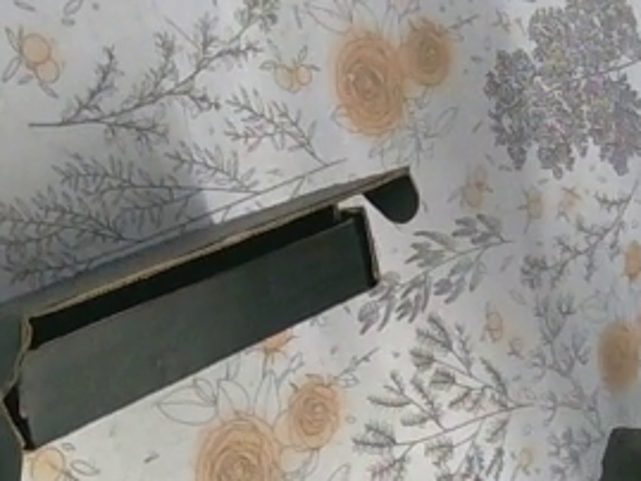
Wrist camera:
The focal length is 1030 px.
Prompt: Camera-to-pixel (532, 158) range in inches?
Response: Roughly 20.2 inches.

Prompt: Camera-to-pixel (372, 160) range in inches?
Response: Roughly 17.2 inches.

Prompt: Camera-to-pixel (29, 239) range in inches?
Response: Roughly 13.0 inches.

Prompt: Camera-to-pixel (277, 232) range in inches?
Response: Roughly 11.4 inches.

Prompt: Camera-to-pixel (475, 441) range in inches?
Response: Roughly 18.4 inches.

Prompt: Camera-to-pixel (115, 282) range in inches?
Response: Roughly 9.4 inches.

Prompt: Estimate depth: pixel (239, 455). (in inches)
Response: Roughly 14.9 inches.

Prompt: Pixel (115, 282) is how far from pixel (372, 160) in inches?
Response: Roughly 8.5 inches.

